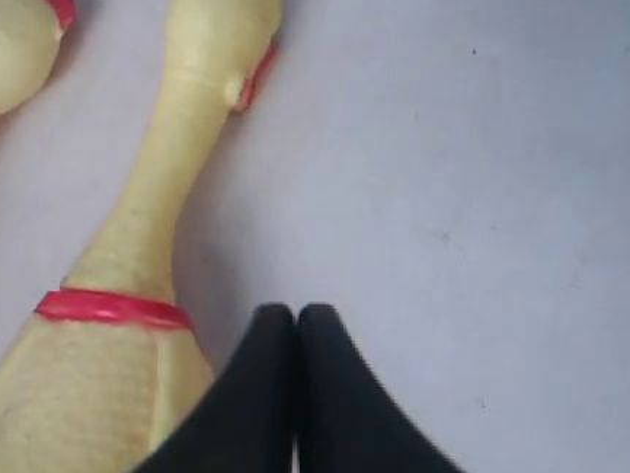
Query: I need the actual distance from the spot at pixel 245,203 to the spot at pixel 387,275, not the on-screen one. I need it in cm. Format: JSON
Result: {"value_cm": 6.3}
Query: How far is the spot at pixel 395,267 located from the spot at pixel 515,421 (cm)? Format: JSON
Result: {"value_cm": 6.6}
Query: What's the distance to the spot at pixel 431,9 from the camera position (cm)? Format: JSON
Result: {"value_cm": 30.0}
Query: depth of the spot at pixel 533,437
I need it in cm. Format: JSON
Result: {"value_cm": 25.7}
Query: Along the viewing direction, how far away is the spot at pixel 395,267 (cm)? Format: JSON
Result: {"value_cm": 27.4}
Query: For the log: distance between the spot at pixel 533,437 and the spot at pixel 48,200 (cm)? Format: JSON
Result: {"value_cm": 20.4}
Query: what is distance of the spot at pixel 48,200 to the camera
I need it in cm. Format: JSON
Result: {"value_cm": 29.1}
Query: how far away is the spot at pixel 387,275 from the camera in this shot
I need it in cm. Format: JSON
Result: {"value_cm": 27.4}
